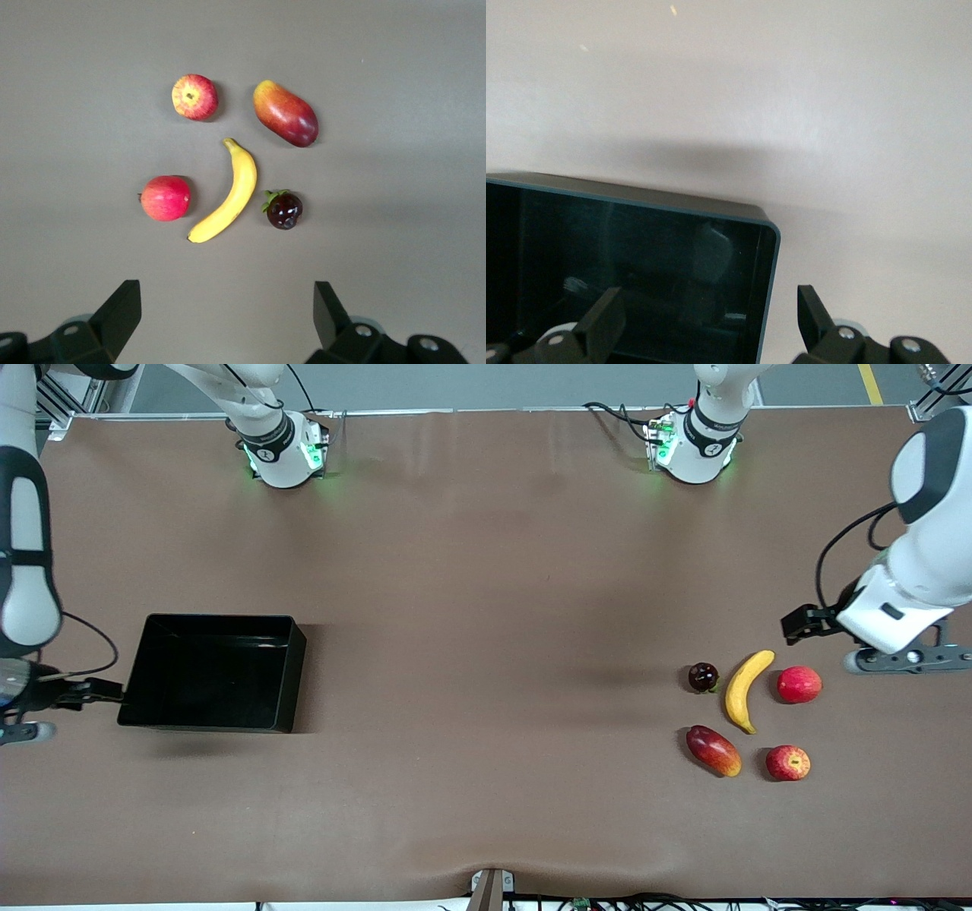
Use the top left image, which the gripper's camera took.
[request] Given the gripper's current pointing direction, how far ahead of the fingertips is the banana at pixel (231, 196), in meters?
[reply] 0.323 meters
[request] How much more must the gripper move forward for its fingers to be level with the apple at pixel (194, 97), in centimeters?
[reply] 28.7 centimeters
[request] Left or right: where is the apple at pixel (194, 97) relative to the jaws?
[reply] Left
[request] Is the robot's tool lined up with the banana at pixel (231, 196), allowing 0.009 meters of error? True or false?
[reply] False
